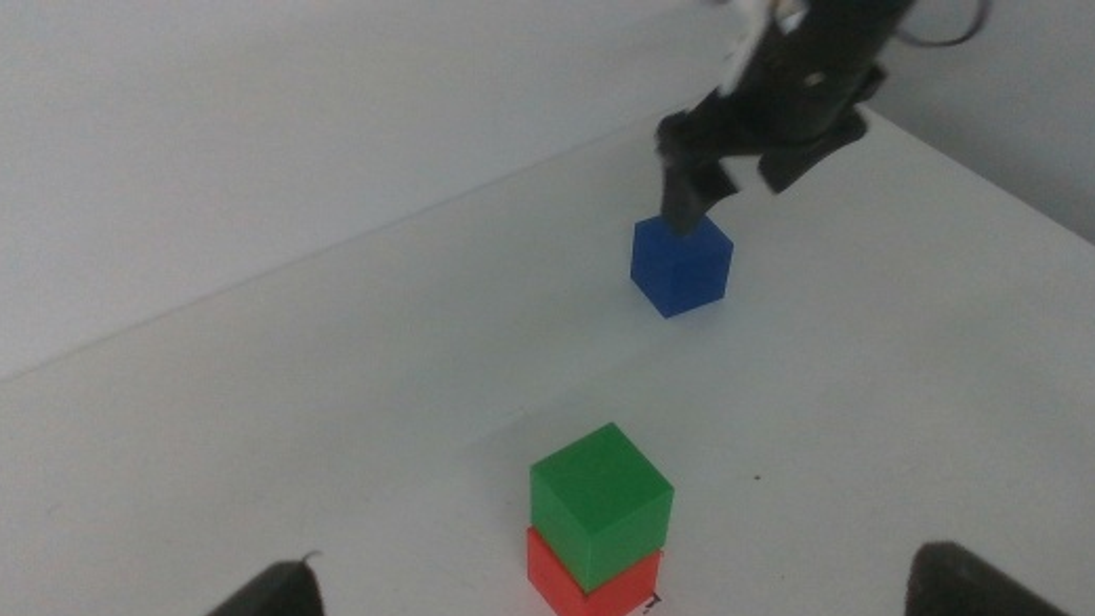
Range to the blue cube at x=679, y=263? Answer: 63.1cm, roughly.
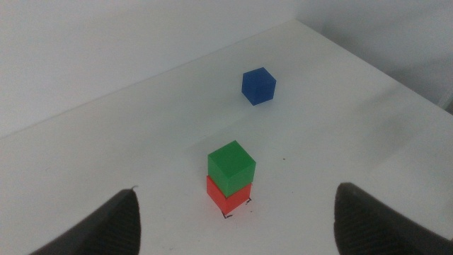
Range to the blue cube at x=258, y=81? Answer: 63.7cm, roughly.
